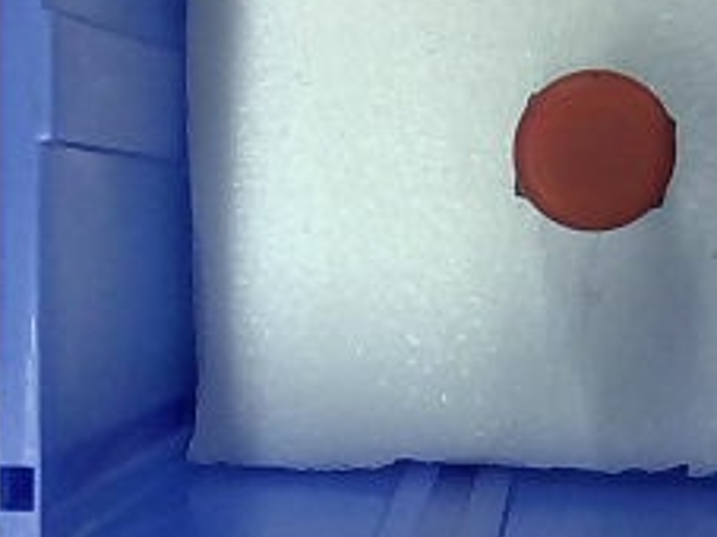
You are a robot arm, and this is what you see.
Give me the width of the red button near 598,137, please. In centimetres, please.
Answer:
Approx. 4 centimetres.
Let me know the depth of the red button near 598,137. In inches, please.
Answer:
Approx. 14 inches.
